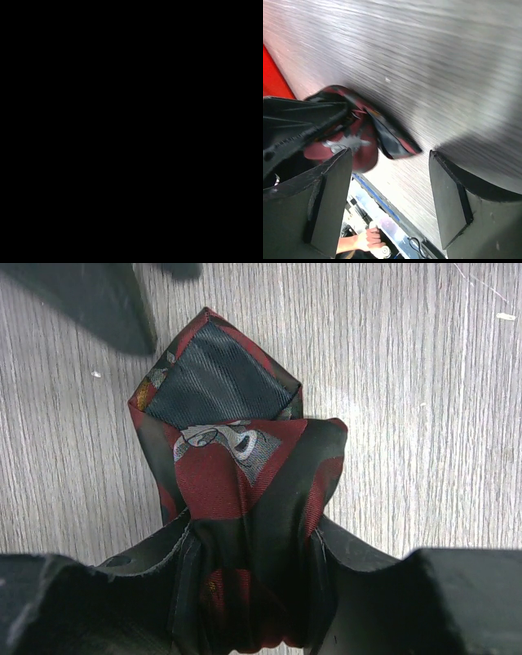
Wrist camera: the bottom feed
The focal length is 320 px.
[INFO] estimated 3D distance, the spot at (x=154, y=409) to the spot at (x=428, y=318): 13.3 cm
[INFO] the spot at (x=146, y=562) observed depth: 6.9 cm
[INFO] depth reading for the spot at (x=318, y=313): 14.7 cm
